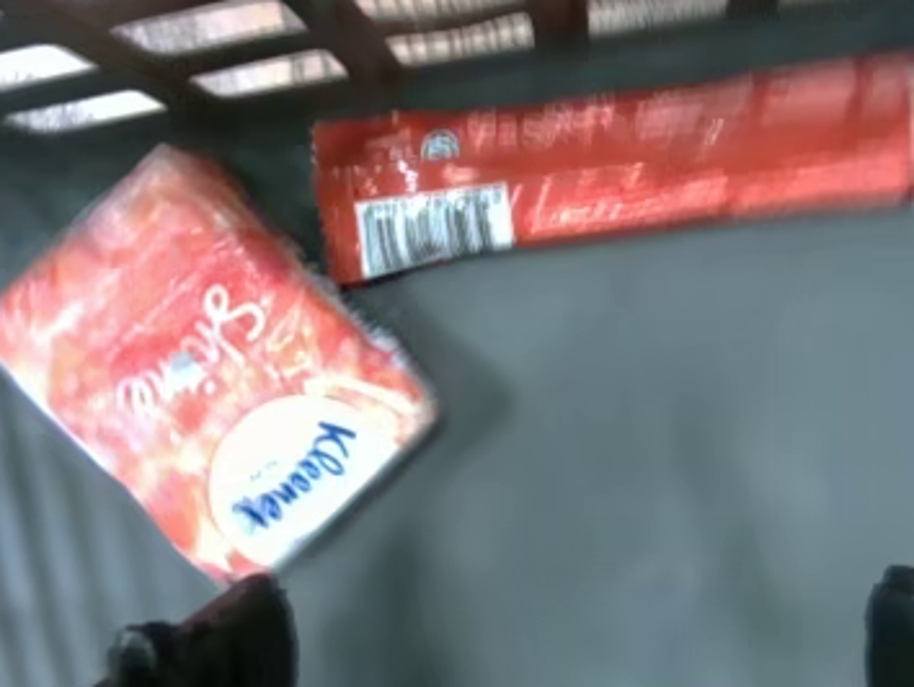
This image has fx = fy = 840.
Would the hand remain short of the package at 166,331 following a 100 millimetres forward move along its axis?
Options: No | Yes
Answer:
No
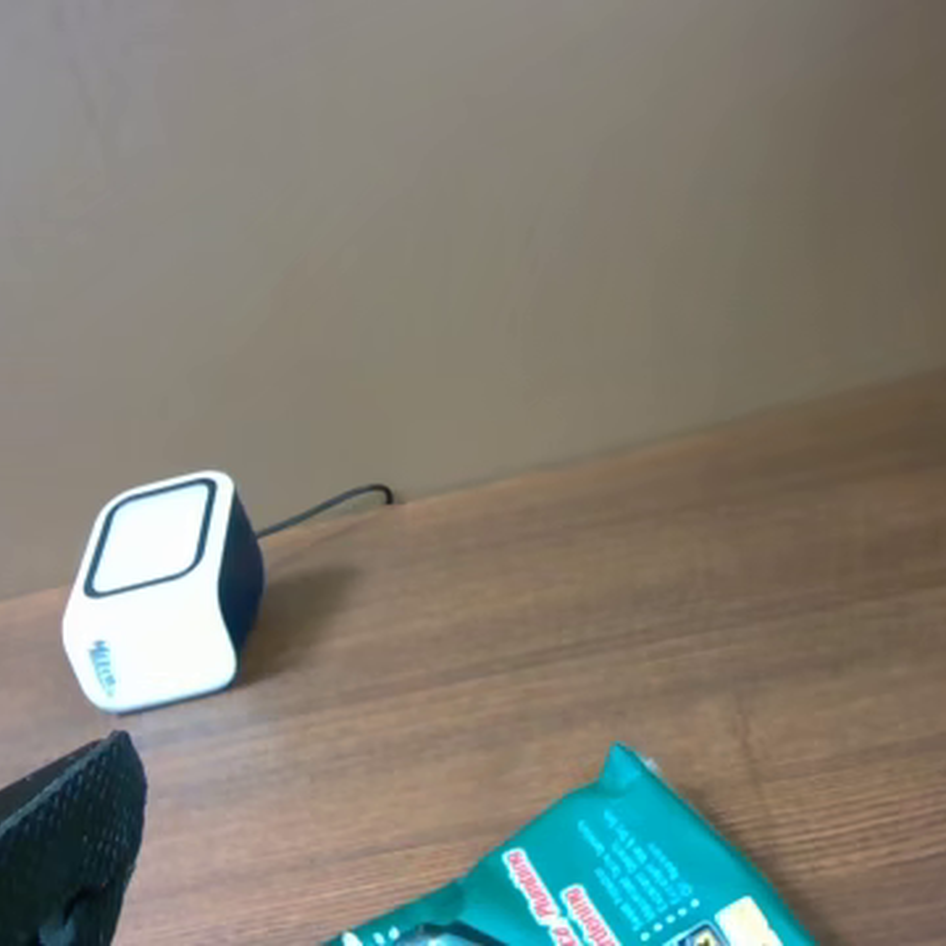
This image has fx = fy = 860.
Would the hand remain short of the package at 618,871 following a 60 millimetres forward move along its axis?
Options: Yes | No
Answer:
Yes
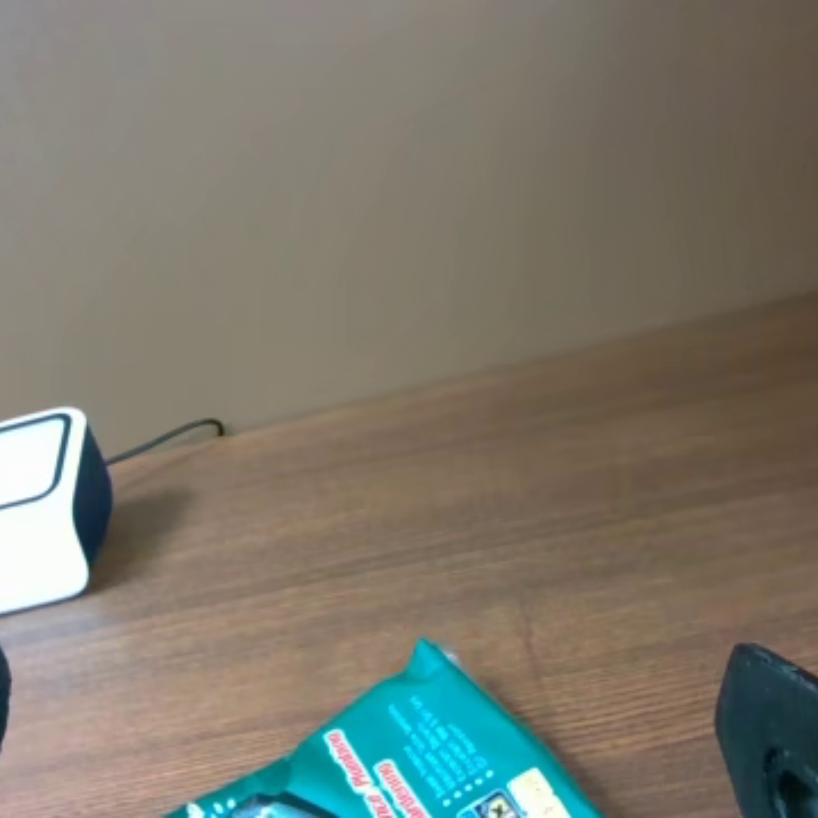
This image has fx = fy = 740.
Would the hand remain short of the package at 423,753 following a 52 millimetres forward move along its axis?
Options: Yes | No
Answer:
Yes
